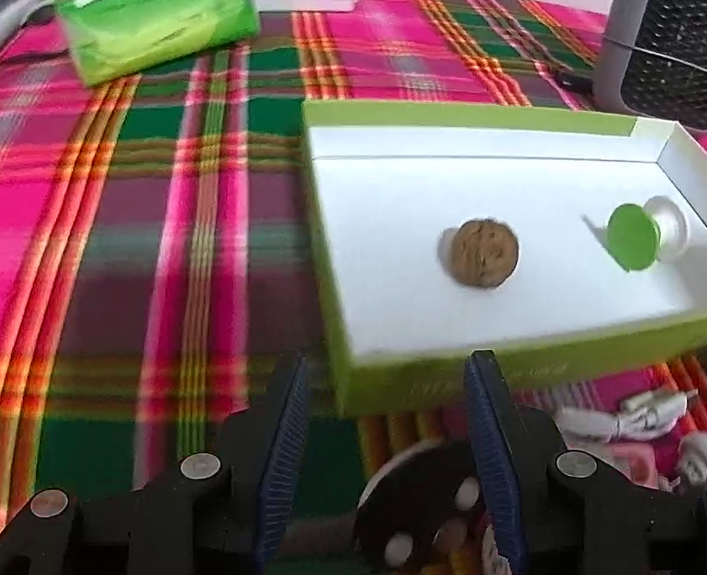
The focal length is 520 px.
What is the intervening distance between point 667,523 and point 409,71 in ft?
1.097

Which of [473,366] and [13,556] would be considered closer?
[13,556]

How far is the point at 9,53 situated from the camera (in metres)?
0.326

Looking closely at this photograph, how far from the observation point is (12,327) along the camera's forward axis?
17.7cm

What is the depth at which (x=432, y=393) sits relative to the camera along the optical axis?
166mm

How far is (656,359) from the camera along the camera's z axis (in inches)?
7.51

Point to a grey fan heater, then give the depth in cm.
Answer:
[677, 37], 27.1 cm

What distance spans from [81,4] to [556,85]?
0.358 metres

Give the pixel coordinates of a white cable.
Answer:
(625, 415)

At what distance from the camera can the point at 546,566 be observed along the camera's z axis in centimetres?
6.7

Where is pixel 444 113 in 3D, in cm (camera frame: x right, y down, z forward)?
(4.6, -8.8, 24.9)

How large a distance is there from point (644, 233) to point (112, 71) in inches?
12.71

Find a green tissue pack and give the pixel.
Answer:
(158,21)

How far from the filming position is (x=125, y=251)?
21.0 cm

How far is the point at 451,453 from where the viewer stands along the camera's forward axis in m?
0.135

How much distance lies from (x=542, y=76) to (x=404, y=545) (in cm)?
36.6

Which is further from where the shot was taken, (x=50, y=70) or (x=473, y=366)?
(x=50, y=70)

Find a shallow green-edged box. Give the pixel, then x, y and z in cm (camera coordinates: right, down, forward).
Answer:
(554, 351), at (6.5, 2.2, 16.0)

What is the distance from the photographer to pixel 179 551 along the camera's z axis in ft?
0.204

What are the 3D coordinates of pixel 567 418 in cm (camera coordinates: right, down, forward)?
(7.6, 4.8, 17.1)

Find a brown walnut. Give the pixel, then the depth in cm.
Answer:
(486, 253), 19.9 cm

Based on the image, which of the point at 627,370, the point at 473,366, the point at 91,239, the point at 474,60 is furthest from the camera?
the point at 474,60
